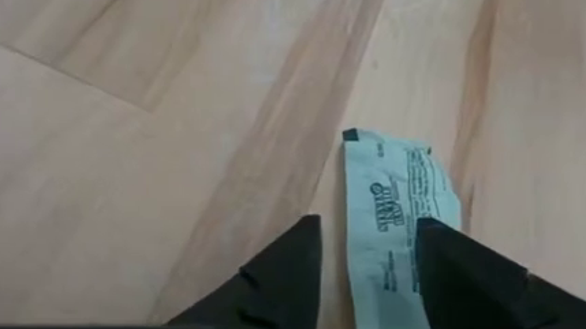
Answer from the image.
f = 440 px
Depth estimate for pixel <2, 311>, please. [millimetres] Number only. 87
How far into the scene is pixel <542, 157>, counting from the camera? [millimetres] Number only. 145
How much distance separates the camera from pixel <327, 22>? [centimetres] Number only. 13.9
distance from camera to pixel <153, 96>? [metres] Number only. 0.113
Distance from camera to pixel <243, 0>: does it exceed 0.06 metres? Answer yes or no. yes
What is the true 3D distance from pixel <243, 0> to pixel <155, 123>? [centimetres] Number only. 4.9
